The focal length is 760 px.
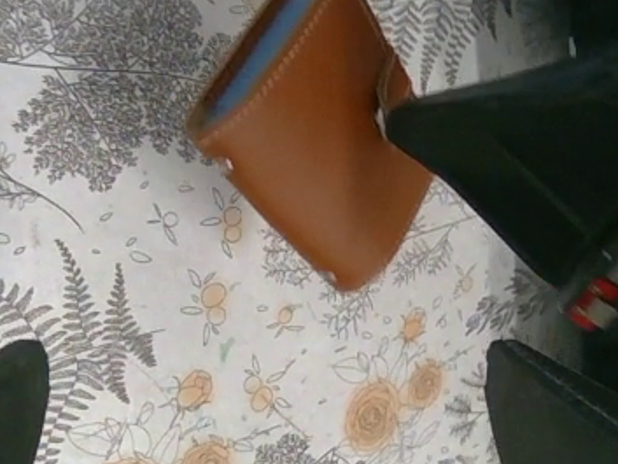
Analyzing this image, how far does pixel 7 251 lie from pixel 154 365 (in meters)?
0.083

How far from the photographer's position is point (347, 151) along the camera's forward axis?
26.7cm

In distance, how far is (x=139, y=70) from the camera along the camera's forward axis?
1.008 feet

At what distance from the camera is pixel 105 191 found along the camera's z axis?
0.998ft

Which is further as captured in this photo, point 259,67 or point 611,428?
point 259,67

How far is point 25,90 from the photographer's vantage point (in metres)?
0.280

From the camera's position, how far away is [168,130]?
0.318m

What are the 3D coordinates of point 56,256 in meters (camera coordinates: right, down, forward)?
(-0.100, 0.010, 0.294)

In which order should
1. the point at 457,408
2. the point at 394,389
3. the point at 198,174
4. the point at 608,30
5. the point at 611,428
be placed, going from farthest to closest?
the point at 457,408 → the point at 394,389 → the point at 608,30 → the point at 198,174 → the point at 611,428

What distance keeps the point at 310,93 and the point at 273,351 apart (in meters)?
0.158

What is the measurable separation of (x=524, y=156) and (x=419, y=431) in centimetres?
24.9

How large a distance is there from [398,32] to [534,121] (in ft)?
0.605

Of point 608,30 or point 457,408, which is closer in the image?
point 608,30

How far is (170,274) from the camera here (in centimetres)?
32.7

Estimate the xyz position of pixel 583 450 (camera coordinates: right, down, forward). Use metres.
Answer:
(0.037, 0.030, 0.102)

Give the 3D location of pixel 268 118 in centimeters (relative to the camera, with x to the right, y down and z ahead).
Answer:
(-1.3, -3.6, 23.9)

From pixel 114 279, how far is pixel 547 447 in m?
0.228

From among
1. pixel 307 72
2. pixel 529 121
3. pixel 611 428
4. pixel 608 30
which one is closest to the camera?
pixel 611 428

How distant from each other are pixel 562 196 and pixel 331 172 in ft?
0.257

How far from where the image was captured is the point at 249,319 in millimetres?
355

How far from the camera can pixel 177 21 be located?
31.5 centimetres

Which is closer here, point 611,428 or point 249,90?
point 611,428

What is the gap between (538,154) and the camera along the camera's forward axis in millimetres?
228
